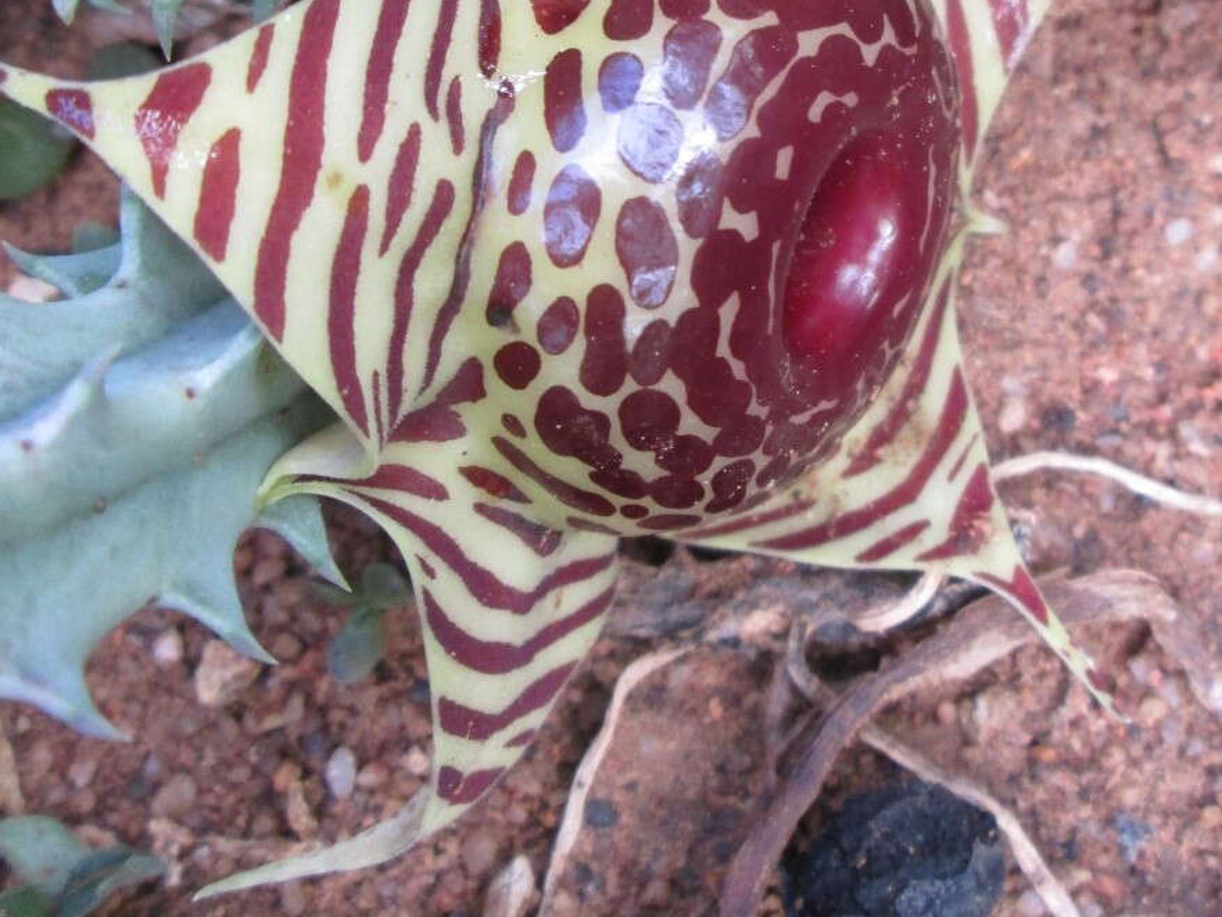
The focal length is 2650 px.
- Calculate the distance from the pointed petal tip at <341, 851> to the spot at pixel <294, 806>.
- 0.018 meters.
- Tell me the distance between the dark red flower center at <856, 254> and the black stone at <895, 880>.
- 0.034 meters.
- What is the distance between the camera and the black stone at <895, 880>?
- 0.122 meters.
